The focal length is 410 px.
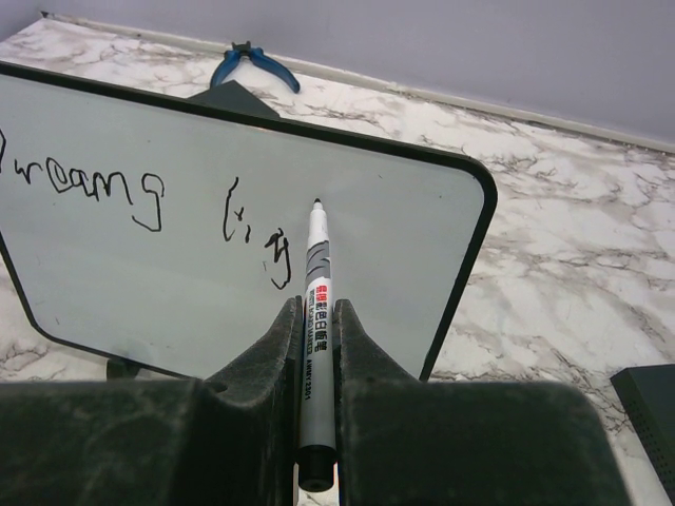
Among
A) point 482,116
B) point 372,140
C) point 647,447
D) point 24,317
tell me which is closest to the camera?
point 372,140

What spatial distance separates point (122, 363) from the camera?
0.310m

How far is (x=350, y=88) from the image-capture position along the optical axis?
59.5 cm

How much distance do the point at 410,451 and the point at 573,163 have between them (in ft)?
1.934

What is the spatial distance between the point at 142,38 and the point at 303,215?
0.618 metres

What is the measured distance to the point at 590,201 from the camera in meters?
0.485

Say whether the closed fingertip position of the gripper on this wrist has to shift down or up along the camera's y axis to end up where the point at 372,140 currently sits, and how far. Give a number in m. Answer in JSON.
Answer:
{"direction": "up", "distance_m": 0.071}

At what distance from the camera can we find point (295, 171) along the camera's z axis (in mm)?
199

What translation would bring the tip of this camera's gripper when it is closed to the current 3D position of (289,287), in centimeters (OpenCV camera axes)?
(-2.4, -0.2, 9.0)

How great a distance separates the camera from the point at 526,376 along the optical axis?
0.349 m

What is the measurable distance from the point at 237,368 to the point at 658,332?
439 mm

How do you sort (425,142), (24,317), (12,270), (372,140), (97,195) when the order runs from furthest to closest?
(425,142) > (24,317) > (12,270) > (97,195) > (372,140)

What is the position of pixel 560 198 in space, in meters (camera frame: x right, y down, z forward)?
(0.260, -0.068, 0.485)

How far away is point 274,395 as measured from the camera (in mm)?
71

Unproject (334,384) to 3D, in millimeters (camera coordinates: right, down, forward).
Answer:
(-1, 33, 105)

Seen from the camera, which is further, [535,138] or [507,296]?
[535,138]

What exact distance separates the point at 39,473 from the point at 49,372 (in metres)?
0.372

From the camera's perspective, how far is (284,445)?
7.9 centimetres

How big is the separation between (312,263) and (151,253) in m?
0.137

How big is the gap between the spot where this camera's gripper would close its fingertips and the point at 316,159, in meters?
0.079

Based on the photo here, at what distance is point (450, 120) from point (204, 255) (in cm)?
43.8

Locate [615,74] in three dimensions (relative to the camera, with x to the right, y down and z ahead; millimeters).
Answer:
(361, -239, 536)

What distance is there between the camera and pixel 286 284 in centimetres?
23.8

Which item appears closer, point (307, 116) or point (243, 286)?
point (243, 286)

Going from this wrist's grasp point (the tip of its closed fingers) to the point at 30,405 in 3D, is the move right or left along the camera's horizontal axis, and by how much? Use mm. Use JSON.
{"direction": "left", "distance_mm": 20}

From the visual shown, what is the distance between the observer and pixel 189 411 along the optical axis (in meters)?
0.040

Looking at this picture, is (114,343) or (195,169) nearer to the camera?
(195,169)
